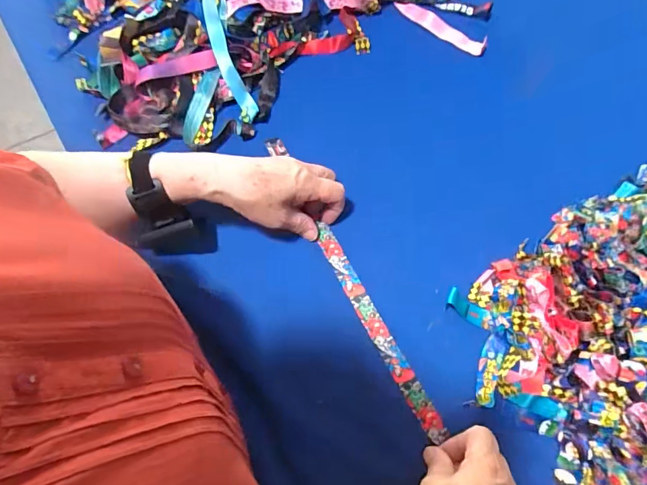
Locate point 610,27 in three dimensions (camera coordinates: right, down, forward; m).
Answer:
(0.492, -0.370, 0.713)

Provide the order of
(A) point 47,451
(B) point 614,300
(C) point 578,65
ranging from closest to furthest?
1. (A) point 47,451
2. (B) point 614,300
3. (C) point 578,65

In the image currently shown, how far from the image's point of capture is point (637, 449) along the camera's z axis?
1.278 feet

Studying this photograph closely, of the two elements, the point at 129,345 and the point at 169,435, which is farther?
the point at 129,345

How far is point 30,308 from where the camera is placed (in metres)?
0.223

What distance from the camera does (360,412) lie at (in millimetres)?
413

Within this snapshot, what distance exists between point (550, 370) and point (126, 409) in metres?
0.399

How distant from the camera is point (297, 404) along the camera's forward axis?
415 millimetres

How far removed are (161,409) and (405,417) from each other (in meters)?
0.257

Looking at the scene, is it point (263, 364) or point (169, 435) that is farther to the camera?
point (263, 364)

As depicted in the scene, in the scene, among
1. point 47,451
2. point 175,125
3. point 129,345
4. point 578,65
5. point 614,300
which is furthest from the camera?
point 578,65

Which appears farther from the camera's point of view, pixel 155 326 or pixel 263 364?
pixel 263 364

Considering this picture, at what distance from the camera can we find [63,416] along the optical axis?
8.09 inches

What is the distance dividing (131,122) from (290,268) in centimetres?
28.1

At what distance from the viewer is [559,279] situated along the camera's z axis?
44.6 cm

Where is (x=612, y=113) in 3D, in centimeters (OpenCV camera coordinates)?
(54.9, -24.5, 78.8)

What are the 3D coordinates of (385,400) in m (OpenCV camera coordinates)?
(0.062, 0.160, 0.419)

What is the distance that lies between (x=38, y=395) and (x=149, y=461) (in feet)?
0.209

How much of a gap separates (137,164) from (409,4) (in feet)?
1.616

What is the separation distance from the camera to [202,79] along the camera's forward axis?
1.840 feet

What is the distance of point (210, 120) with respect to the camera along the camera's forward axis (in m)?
0.553

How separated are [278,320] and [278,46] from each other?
378 mm

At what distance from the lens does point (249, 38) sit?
56.4 cm
